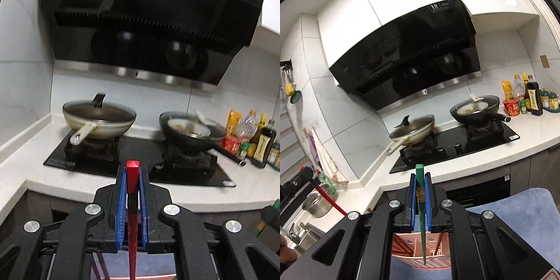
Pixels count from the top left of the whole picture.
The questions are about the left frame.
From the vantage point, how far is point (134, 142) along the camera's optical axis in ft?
3.427

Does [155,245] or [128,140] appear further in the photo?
[128,140]

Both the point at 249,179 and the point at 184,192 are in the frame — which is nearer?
the point at 184,192

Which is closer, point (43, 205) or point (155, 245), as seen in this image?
point (155, 245)

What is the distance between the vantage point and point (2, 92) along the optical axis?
56.0 cm

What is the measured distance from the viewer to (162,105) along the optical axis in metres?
1.115

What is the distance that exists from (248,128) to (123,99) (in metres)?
0.786

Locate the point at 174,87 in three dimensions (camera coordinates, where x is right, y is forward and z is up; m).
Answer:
(0.196, 1.081, 0.295)

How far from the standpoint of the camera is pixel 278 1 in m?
0.558

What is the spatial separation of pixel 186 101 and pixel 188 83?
0.425ft

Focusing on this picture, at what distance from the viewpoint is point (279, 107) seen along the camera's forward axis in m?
1.113

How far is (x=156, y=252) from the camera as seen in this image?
0.070m

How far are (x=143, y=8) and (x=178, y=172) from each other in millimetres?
664

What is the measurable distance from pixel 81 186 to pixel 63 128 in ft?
1.755

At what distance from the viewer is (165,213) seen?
0.078m

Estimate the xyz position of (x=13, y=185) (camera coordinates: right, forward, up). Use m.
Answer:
(-0.388, 0.518, -0.152)

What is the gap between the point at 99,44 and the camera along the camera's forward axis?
856mm
